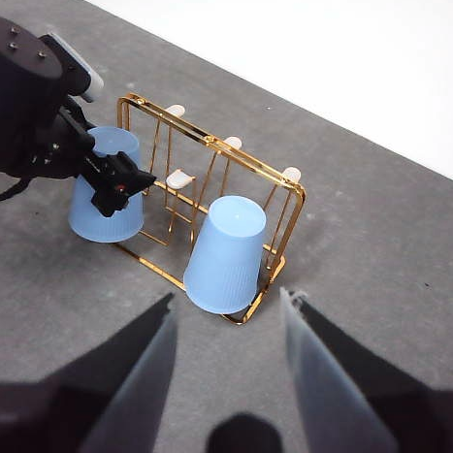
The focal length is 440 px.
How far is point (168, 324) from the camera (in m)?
0.107
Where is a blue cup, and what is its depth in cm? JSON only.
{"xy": [221, 275], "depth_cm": 42.3}
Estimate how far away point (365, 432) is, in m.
0.076
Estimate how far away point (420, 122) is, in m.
0.765
